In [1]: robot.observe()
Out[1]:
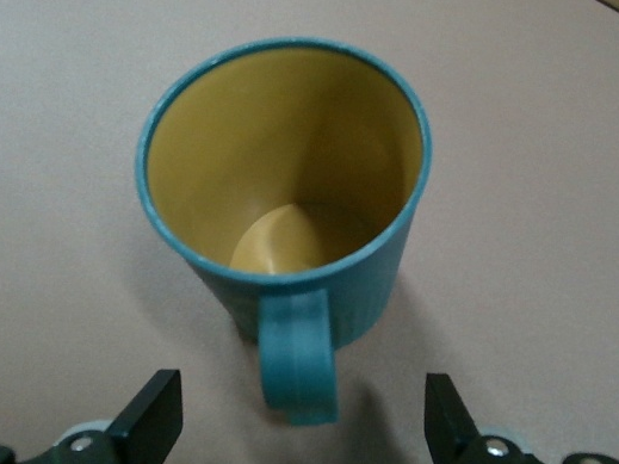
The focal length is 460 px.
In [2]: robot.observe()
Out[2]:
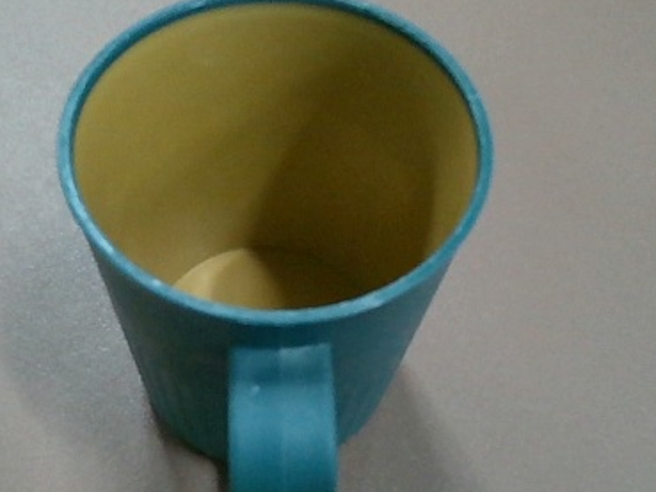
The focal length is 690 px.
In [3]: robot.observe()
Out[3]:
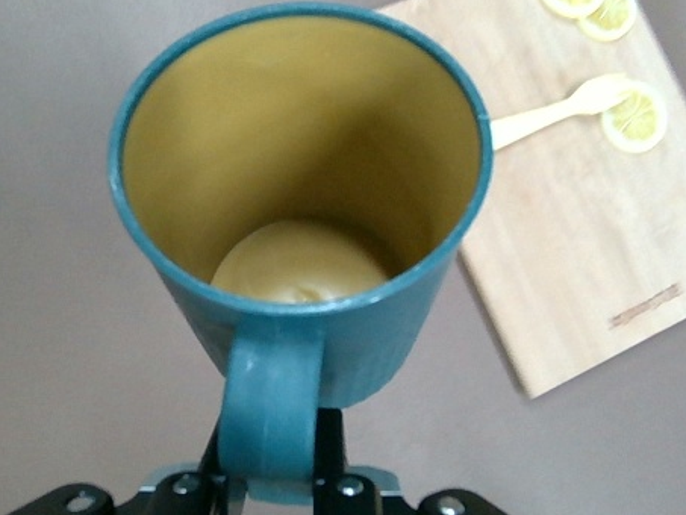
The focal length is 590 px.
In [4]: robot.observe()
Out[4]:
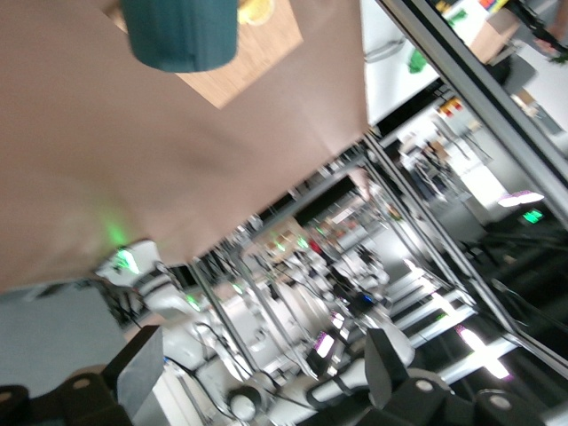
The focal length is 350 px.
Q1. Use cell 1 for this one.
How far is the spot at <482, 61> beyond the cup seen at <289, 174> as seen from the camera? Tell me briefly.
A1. The spot at <482, 61> sits 0.062 m further back.

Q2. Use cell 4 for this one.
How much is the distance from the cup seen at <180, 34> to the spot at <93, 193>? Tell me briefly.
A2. It comes to 0.709 m.

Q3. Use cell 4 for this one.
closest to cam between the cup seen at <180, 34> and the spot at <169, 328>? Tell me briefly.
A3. The cup seen at <180, 34> is the nearer one.

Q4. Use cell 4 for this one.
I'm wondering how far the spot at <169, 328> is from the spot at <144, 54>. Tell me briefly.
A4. The distance is about 1.034 m.

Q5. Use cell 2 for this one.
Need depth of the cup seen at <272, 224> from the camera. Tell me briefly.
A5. About 0.218 m from the camera.

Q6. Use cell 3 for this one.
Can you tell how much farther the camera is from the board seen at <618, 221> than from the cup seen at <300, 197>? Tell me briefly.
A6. Roughly 0.282 m farther from the camera.

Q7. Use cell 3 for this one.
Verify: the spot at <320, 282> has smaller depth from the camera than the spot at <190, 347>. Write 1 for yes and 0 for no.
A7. 1

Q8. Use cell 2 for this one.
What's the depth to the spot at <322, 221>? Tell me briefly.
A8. Somewhere near 0.211 m.

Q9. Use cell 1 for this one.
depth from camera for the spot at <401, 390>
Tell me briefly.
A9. Maybe 0.186 m.

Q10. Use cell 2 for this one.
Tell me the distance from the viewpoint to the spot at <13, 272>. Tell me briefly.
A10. That's 0.214 m.

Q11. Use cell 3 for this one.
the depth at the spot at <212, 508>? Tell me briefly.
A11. I'd estimate 0.114 m.

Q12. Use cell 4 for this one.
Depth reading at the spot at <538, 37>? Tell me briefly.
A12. Looks like 1.337 m.

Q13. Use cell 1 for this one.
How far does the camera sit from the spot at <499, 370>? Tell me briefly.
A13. 0.187 m.

